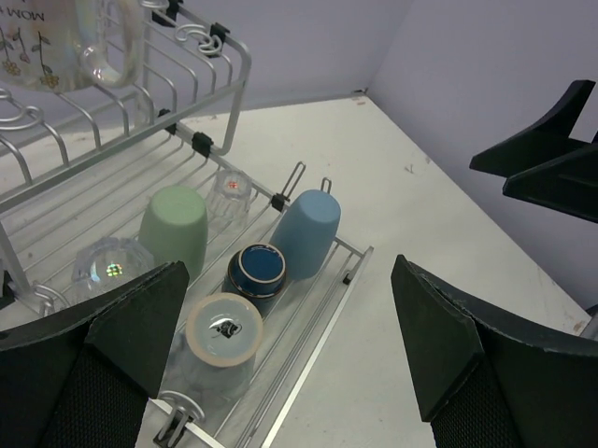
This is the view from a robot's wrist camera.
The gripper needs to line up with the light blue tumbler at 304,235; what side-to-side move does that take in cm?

Roughly 0.9 cm right.

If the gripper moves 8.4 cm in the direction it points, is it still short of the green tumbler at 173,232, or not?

yes

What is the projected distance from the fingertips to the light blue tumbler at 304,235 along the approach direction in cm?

About 19.2 cm along the axis.

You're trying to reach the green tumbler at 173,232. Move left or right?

Left, judging by the image.

